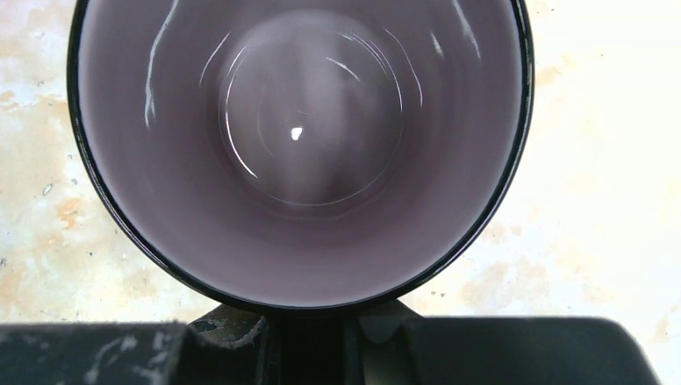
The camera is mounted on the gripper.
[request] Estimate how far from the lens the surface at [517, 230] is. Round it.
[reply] Looking through the camera, the surface at [517, 230] is about 21 centimeters away.
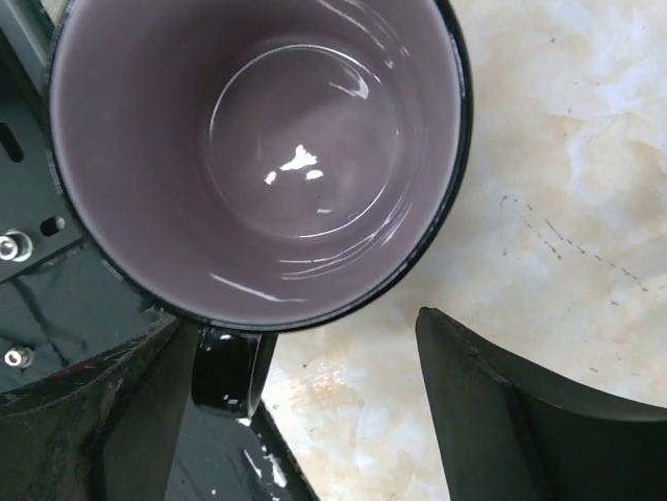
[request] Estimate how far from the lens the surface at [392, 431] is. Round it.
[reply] Looking through the camera, the surface at [392, 431] is about 20 centimeters away.
